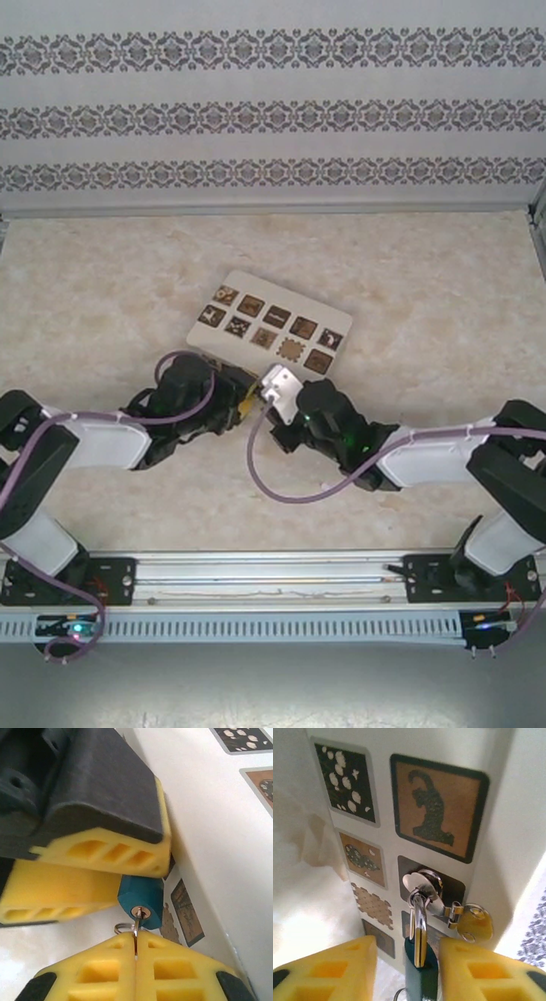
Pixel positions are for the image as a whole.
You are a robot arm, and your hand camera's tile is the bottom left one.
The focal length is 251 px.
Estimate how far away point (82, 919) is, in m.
0.16
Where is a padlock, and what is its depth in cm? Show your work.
Position in the image: (142, 894)
Edges: (118, 901), (162, 904)
Span in pixels = √((162 - 118)² + (904 - 901)²) = 44 px
Actual span ≈ 1.9 cm
Distance from the camera = focal length × actual span / span in pixels = 251 × 1.9 / 44 = 10.8 cm
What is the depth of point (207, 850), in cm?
9.9
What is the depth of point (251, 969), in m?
0.08
